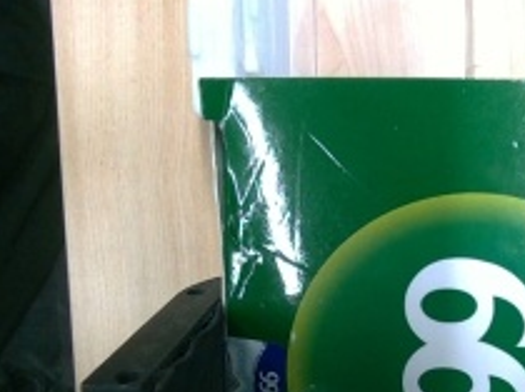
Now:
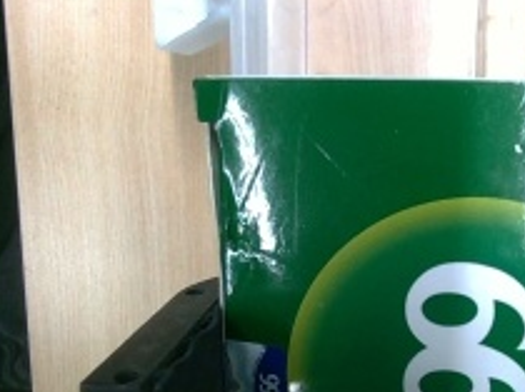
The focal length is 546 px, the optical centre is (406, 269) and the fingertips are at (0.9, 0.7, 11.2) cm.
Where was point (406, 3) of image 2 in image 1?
[402, 64]
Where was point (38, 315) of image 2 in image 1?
[84, 348]
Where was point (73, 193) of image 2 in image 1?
[114, 237]
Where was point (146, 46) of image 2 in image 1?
[178, 106]
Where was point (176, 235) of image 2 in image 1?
[205, 271]
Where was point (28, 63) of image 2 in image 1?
[76, 126]
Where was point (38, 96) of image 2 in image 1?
[84, 153]
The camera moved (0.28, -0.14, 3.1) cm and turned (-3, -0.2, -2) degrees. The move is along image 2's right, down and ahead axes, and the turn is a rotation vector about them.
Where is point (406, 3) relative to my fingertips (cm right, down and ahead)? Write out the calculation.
Match in image 1: (402, 64)
Lens distortion: small
With the camera's turn undone = (402, 64) rotated by (3, 0.2, 2) degrees = (412, 31)
Shift in y = 31 - 3 = 28 px
Pixels from centre = 31 - 269 = -238 px
Depth = (focal length × move down - pixels from centre × move ahead) / shift = (546 × (-0.14) - (-238) × 3.1) / 28 = (-76.44 - (-737.8)) / 28 = 661.36 / 28 = 23.6 cm
Right of the camera = (x - centre x) × depth / focal length = (406 - 406) × 23.6 / 546 = 0.0 cm
Down from the camera = (y - centre y) × depth / focal length = (3 - 269) × 23.6 / 546 = -11.5 cm
Offset = (right, down, depth) - fingertips = (0.0, -11.5, 23.6) - (0.9, 0.7, 11.2) = (-0.9, -12.2, 12.4) cm
Would the fingertips close on that exact spot? no
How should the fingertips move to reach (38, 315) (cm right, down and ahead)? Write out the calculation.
Match in image 1: (84, 348)
Lens distortion: small
With the camera's turn undone = (84, 348) rotated by (3, 0.2, 2) degrees = (86, 308)
Shift in x = 86 - 38 = 48 px
Pixels from centre = 86 - 406 = -320 px
Depth = (focal length × move right - pixels from centre × move ahead) / shift = (546 × 0.28 - (-320) × 3.1) / 48 = (152.88 - (-992)) / 48 = 1144.88 / 48 = 23.9 cm
Right of the camera ≈ -16.3 cm
Down from the camera ≈ 2.1 cm
Offset = (right, down, depth) - fingertips = (-16.3, 2.1, 23.9) - (0.9, 0.7, 11.2) = (-17.2, 1.4, 12.7) cm
Would the fingertips close on that exact spot? no
